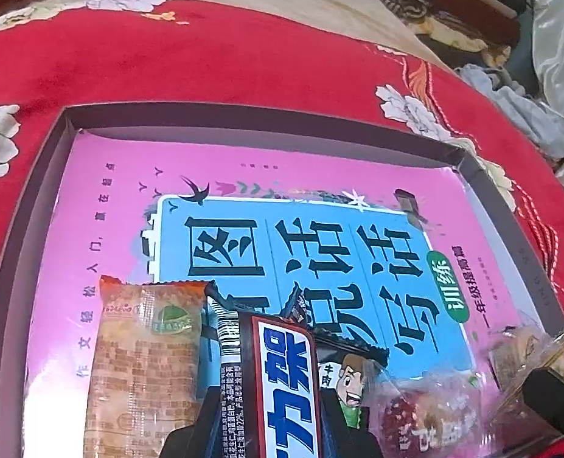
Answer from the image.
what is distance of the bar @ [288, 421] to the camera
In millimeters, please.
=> 92 mm
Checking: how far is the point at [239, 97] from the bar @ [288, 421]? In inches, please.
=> 10.5 in
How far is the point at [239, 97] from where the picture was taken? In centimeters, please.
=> 30.0 cm
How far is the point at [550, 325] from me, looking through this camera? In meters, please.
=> 0.197 m
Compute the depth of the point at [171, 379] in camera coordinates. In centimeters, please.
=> 11.4 cm
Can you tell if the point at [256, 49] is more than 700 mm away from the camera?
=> no
